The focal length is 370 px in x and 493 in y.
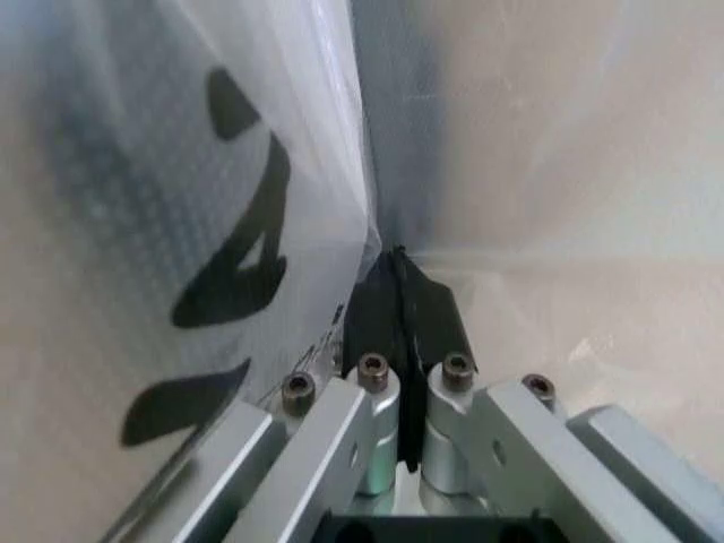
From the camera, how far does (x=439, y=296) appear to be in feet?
0.397

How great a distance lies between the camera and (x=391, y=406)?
0.090 metres

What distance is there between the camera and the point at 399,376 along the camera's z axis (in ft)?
0.324

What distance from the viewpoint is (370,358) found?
0.096 m

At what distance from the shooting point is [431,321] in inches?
4.36

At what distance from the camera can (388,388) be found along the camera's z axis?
0.303 feet
